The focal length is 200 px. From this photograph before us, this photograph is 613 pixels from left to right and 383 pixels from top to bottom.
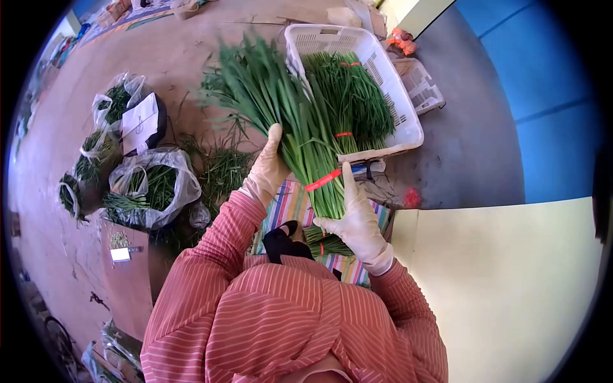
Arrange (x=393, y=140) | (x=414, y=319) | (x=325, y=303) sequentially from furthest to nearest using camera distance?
(x=393, y=140)
(x=414, y=319)
(x=325, y=303)

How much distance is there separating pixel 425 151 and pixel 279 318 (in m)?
1.96

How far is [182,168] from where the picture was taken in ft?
2.91

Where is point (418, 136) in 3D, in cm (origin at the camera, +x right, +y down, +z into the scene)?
(45.5, -24.1, 70.2)

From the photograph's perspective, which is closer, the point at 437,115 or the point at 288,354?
the point at 288,354

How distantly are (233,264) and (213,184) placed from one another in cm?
99.3

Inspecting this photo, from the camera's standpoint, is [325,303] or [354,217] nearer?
[325,303]

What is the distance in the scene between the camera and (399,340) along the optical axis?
180mm

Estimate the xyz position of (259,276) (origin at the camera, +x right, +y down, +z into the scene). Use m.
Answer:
(-0.063, 0.105, 0.228)

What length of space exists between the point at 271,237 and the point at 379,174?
3.041 feet

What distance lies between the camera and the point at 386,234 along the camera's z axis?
1.40 meters

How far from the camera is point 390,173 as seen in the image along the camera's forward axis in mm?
1453

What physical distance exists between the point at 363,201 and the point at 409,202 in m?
1.29

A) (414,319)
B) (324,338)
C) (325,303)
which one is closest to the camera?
(324,338)

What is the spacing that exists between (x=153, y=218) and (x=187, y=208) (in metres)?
0.32

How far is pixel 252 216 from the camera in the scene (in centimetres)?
33.8

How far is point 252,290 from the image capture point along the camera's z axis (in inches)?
7.89

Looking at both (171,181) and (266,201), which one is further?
(171,181)

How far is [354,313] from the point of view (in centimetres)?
24.3

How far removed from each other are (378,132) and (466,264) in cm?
75.0

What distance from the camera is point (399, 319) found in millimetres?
281

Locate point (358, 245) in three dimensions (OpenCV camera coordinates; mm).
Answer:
(83, 87, 316)

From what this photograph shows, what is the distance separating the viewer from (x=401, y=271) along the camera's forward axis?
302 millimetres
